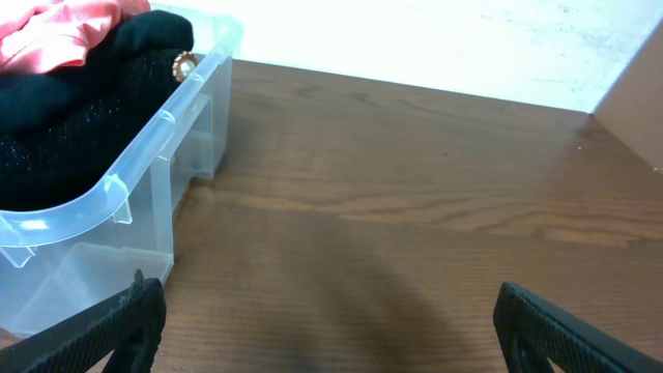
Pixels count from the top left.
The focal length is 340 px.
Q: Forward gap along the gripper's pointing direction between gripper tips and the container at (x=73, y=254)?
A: 6.3 cm in the pointing direction.
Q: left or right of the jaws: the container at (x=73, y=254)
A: Hmm, left.
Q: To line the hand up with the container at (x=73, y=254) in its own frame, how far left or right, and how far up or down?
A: Go 12.6 cm to the left and 2.8 cm down.
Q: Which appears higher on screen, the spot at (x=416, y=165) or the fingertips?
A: The spot at (x=416, y=165) is higher in the picture.
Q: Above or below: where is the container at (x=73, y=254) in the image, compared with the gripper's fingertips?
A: The container at (x=73, y=254) appears above the gripper's fingertips in the image.
